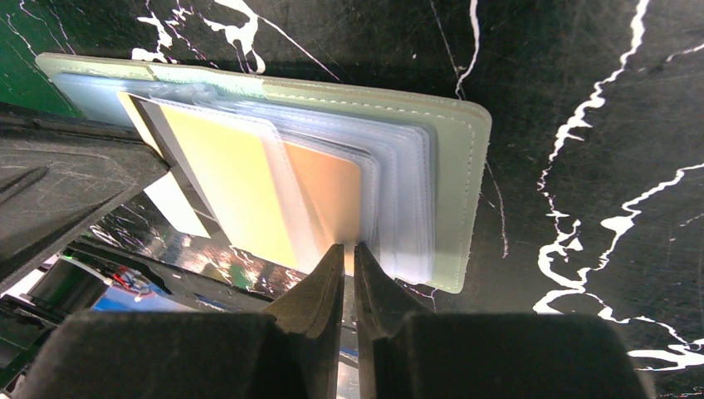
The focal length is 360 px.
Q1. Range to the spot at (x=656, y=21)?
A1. approximately 60 millimeters

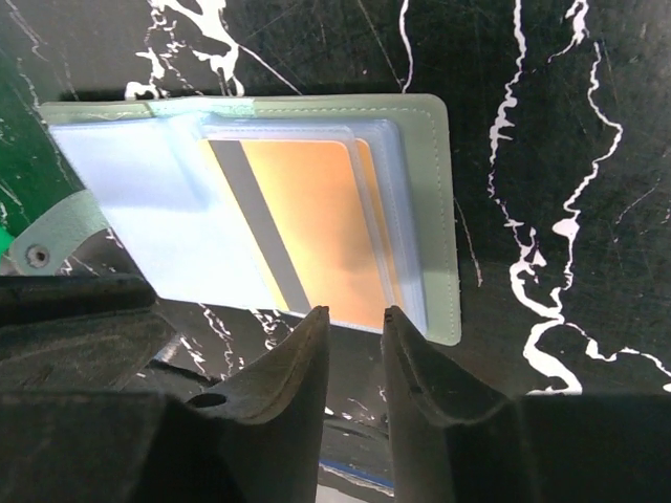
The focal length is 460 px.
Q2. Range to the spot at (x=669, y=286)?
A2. approximately 129 millimeters

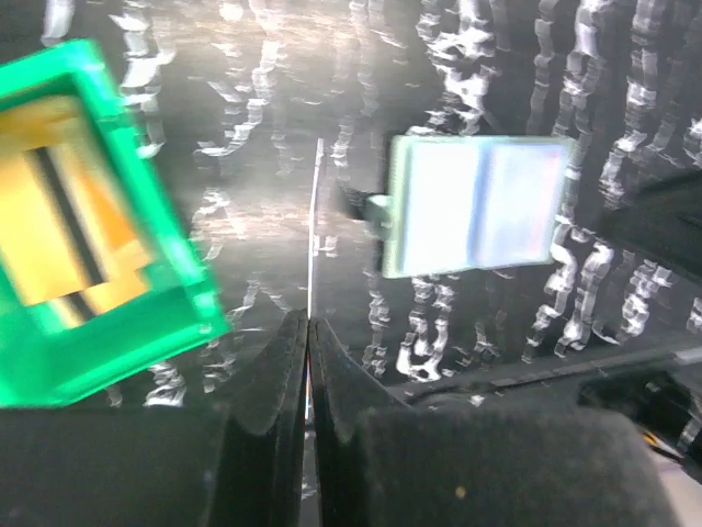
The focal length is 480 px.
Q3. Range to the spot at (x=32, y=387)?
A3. approximately 249 millimeters

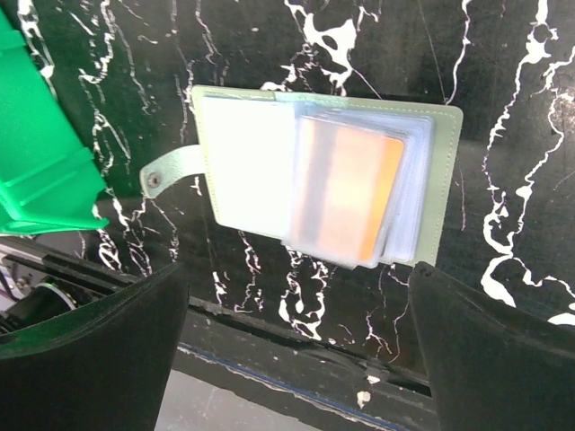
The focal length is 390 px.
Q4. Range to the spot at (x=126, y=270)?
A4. approximately 406 millimeters

